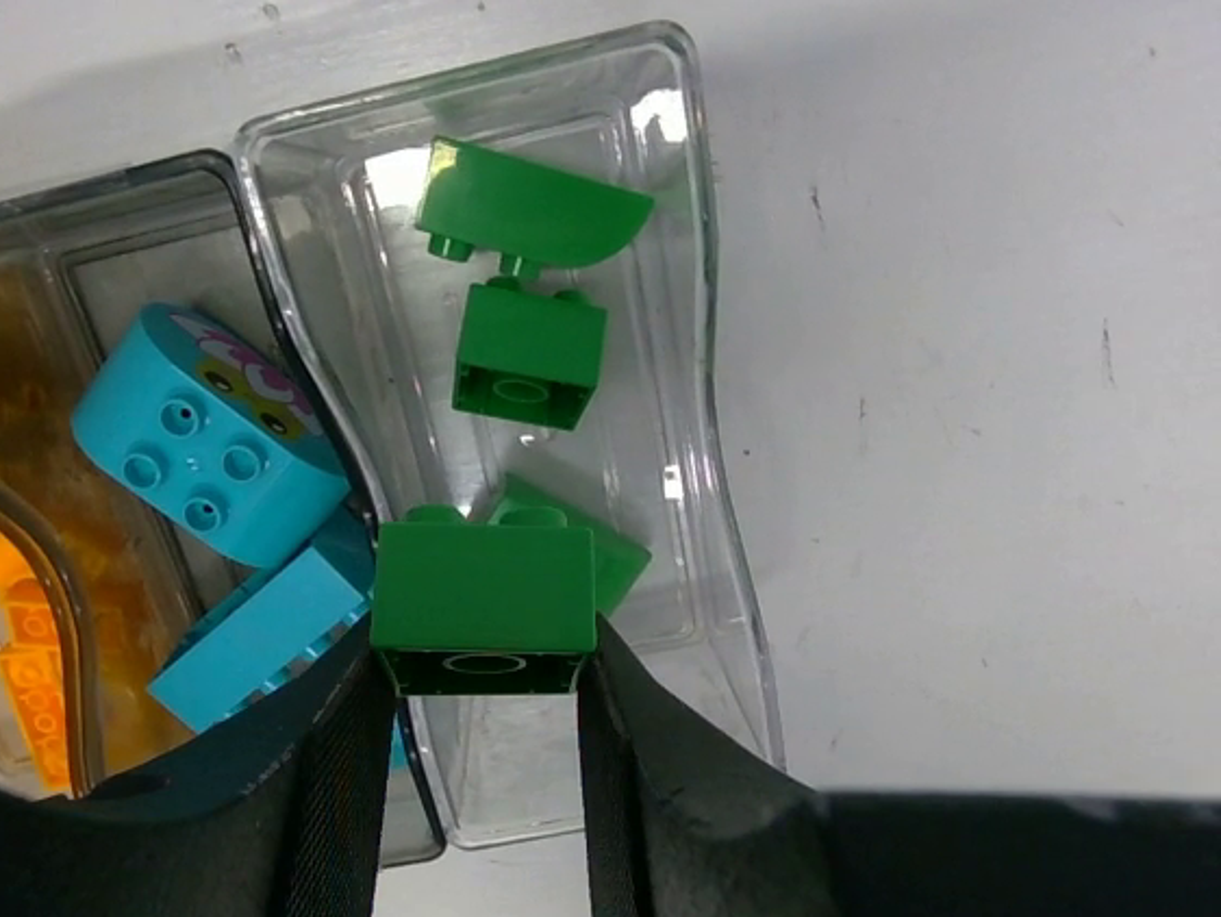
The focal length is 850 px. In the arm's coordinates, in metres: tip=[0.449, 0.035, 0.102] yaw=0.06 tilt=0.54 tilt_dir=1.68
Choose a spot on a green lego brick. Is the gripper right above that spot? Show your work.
Green lego brick: pixel (529, 348)
Where the gripper would land: (489, 627)
Gap right in the picture: about 0.005 m
Gap up in the picture: about 0.041 m
Picture right, in the arm's axes = (cos(yaw), sin(yaw)) = (cos(0.06), sin(0.06)) = (0.998, 0.060)
Picture up, in the arm's axes = (-sin(yaw), cos(yaw)) = (-0.060, 0.998)
Move = gap right * picture right + gap up * picture up = 0.005 * (0.998, 0.060) + 0.041 * (-0.060, 0.998) = (0.003, 0.041) m
New position = tip + move = (0.449, 0.035) + (0.003, 0.041) = (0.452, 0.076) m
Length of the move = sqrt(0.003^2 + 0.041^2) = 0.041 m
Lined up (within 0.02 m)? 0.041 >= 0.02, so no
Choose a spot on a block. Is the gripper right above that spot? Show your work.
Block: pixel (185, 413)
Where the gripper would land: (489, 627)
Gap right in the picture: about -0.071 m
Gap up in the picture: about 0.026 m
Picture right, in the arm's axes = (cos(yaw), sin(yaw)) = (cos(0.06), sin(0.06)) = (0.998, 0.060)
Picture up, in the arm's axes = (-sin(yaw), cos(yaw)) = (-0.060, 0.998)
Move = gap right * picture right + gap up * picture up = -0.071 * (0.998, 0.060) + 0.026 * (-0.060, 0.998) = (-0.072, 0.022) m
New position = tip + move = (0.449, 0.035) + (-0.072, 0.022) = (0.377, 0.057) m
Length of the move = sqrt((-0.072)^2 + 0.022^2) = 0.075 m
Lined up (within 0.02 m)? 0.075 >= 0.02, so no
